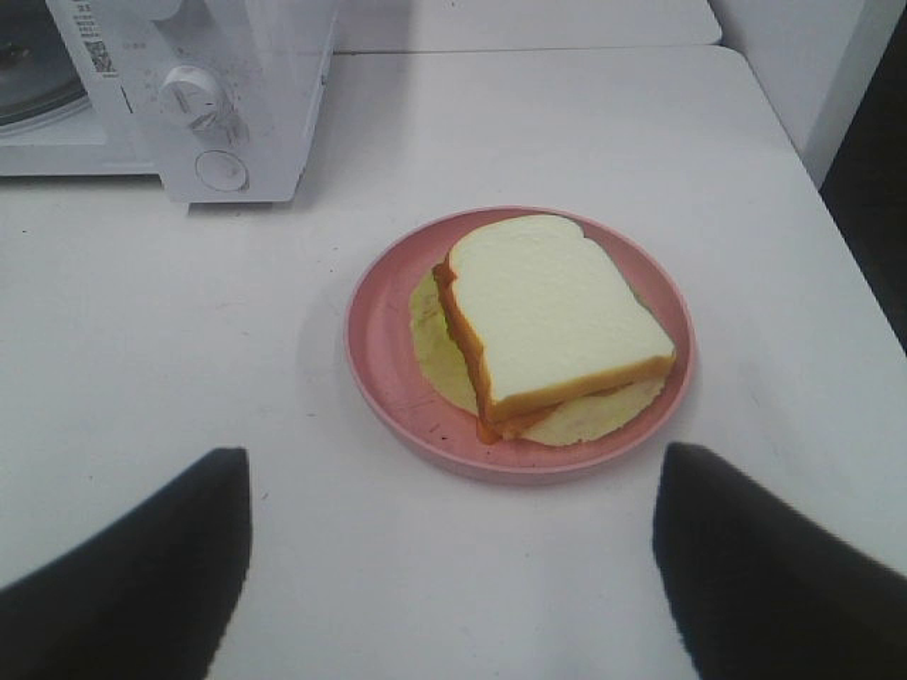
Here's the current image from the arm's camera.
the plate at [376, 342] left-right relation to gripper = left
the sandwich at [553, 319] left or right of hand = right
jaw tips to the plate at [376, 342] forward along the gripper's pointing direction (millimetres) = 314
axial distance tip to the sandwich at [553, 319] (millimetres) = 272
